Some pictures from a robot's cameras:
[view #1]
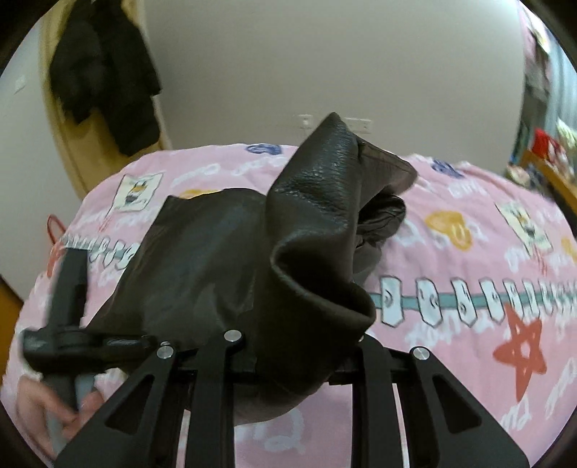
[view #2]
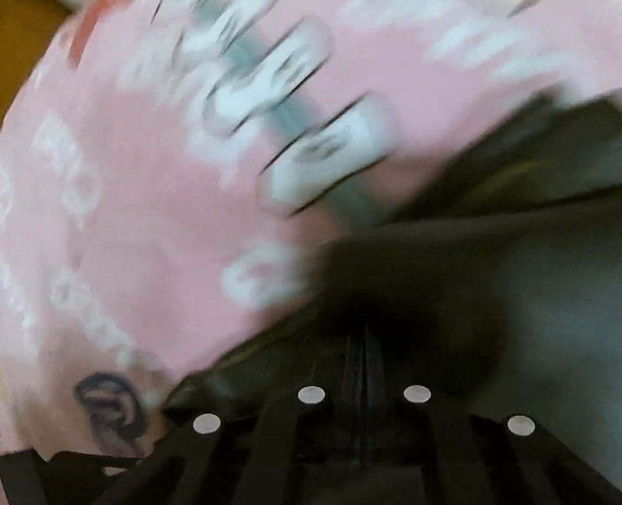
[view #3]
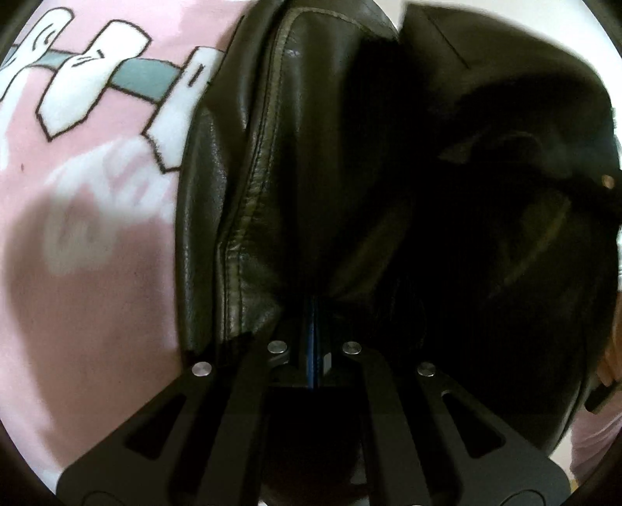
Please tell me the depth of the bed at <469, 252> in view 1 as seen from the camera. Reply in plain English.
Approximately 307 millimetres.
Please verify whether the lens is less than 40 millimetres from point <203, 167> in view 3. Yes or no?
no
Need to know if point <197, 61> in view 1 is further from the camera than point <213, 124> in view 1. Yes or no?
no
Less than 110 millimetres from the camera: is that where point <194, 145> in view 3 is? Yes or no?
yes
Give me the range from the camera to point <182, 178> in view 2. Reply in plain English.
Looks like 205 millimetres.
